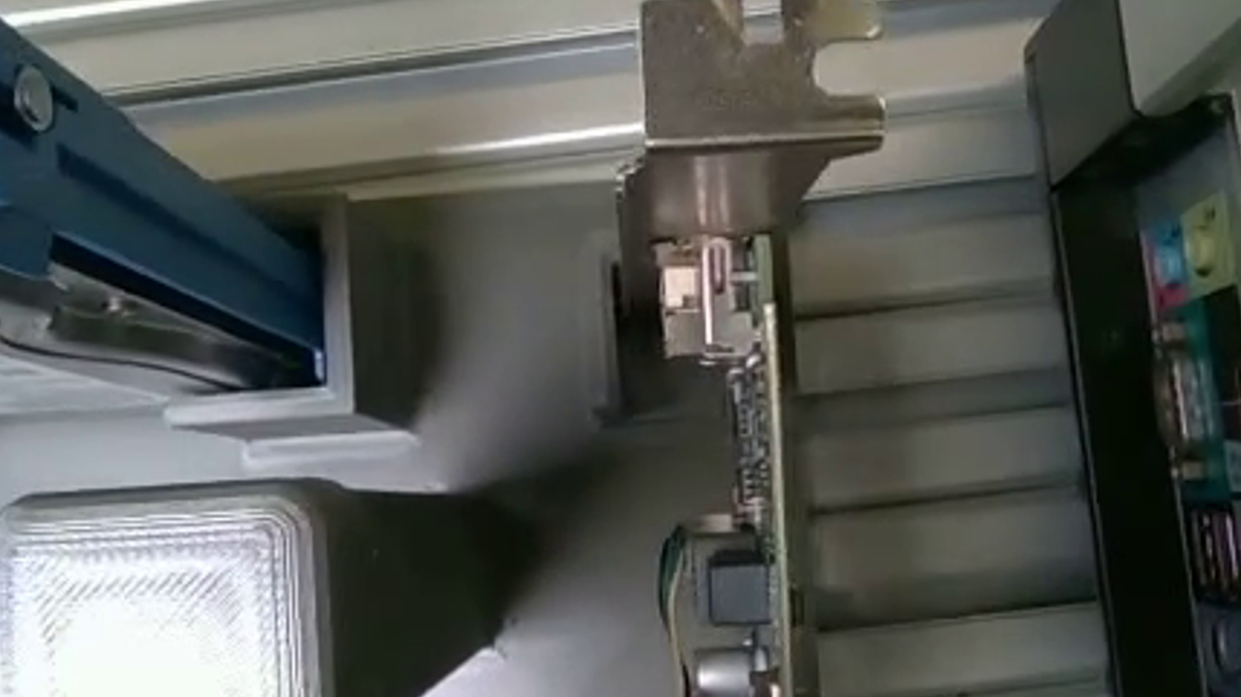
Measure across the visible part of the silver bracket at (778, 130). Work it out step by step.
True size ~ 2.3 cm
Edges: (646, 137), (883, 126)
Apparent size = sqrt((883 - 646)**2 + (137 - 126)**2) = 237 px
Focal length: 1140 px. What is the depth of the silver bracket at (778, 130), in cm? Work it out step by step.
Distance from the camera = focal length * true size / apparent size = 1140 * 2.3 / 237 = 11.1 cm
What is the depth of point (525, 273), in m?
0.23
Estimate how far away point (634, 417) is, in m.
0.23
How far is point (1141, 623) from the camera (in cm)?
21.2
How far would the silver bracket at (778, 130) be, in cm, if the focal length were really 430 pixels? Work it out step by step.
Distance from the camera = focal length * true size / apparent size = 430 * 2.3 / 237 = 4.2 cm
